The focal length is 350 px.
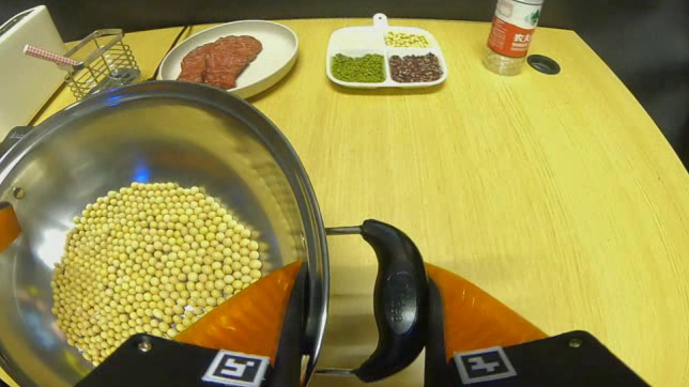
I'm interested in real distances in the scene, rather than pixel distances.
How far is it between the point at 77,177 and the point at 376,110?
31.4cm

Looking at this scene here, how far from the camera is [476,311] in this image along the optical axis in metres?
0.10

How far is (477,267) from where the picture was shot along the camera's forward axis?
26.6 cm

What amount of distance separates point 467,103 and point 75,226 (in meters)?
0.43

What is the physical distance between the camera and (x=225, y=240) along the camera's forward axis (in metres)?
0.21

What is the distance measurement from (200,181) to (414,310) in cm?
17.8

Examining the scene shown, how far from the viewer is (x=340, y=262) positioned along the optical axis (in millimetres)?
275

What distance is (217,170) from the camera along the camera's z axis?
21.7 cm

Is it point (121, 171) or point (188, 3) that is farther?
point (188, 3)

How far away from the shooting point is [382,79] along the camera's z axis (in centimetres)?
39.4

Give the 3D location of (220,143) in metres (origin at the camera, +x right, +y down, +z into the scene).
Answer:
(-0.077, -0.032, 0.203)

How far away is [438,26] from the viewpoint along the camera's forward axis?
1.604ft

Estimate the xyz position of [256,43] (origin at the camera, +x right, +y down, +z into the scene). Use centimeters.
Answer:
(-13.2, -24.3, 44.7)

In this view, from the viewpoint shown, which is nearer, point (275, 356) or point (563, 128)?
point (275, 356)

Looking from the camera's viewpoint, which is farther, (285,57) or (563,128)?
(285,57)

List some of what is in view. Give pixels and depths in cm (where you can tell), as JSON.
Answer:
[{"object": "pot", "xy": [148, 144], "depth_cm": 22.3}, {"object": "water bottle", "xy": [517, 5]}, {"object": "divided bean tray", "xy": [385, 56], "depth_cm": 42.0}]

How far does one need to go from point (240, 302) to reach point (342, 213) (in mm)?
195

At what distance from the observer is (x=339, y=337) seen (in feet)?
0.78
